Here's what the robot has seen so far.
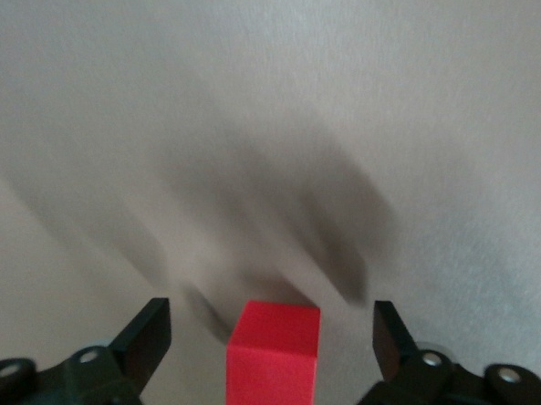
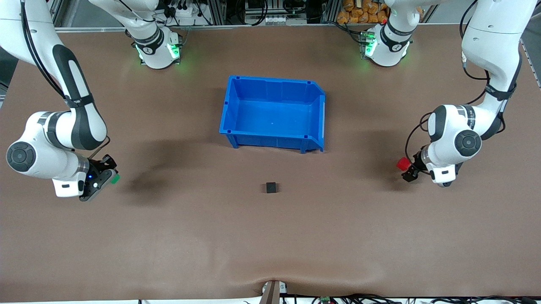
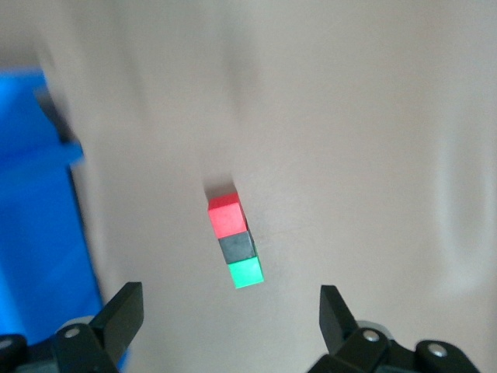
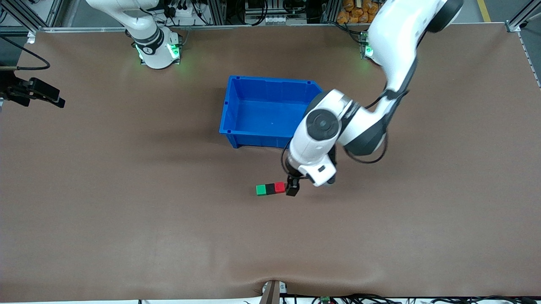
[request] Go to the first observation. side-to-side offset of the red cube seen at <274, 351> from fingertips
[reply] 0.3 centimetres to the right
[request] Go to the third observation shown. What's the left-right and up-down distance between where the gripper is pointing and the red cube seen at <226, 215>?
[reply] 1.7 centimetres to the left, 2.0 centimetres up
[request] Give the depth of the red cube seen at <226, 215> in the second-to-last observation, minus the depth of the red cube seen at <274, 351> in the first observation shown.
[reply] 21.1 centimetres
